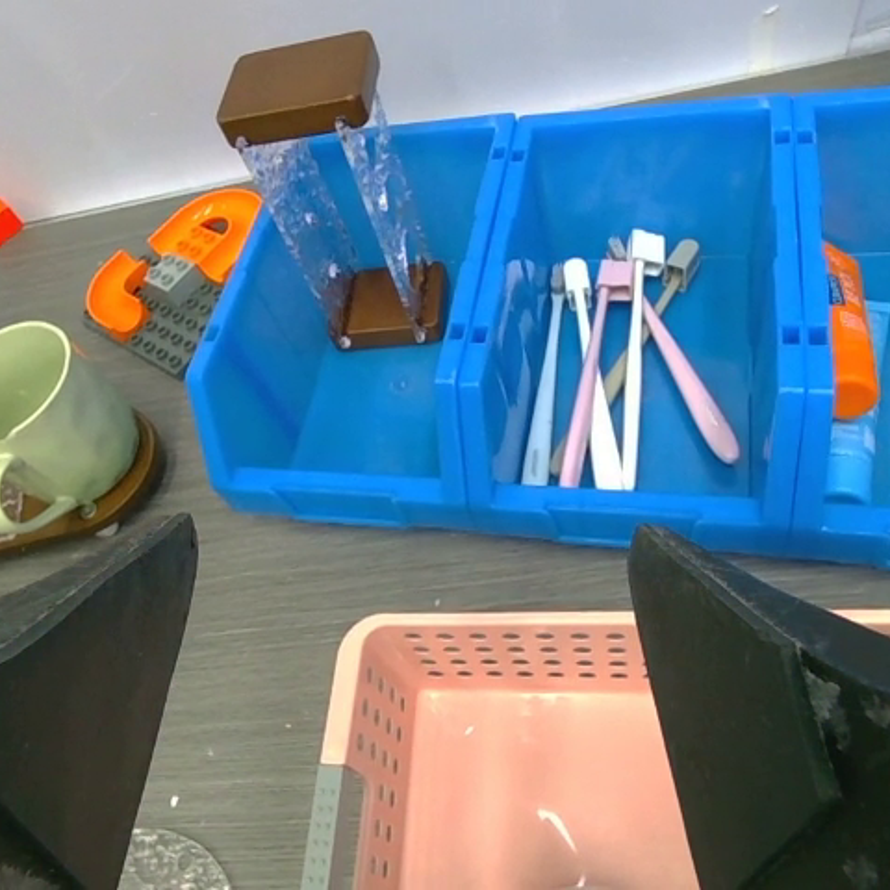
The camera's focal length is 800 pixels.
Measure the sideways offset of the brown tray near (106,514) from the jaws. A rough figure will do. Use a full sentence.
To be in line with the brown tray near (106,514), the fingertips should slide 20 centimeters left.

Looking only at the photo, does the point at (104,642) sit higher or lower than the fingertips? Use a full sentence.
In the photo, the point at (104,642) appears lower than the fingertips.

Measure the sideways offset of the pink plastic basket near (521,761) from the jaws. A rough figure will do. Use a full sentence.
To be in line with the pink plastic basket near (521,761), the fingertips should slide 5 centimeters right.

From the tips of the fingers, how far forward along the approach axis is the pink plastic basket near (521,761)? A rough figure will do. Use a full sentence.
The remaining forward travel before the fingers are even with the pink plastic basket near (521,761) is 5 centimeters.

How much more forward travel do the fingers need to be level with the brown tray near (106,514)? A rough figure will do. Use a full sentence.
To be level with the brown tray near (106,514), the gripper must still advance 21 centimeters.

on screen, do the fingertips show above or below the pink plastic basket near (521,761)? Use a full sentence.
The fingertips appear above the pink plastic basket near (521,761) in the photo.

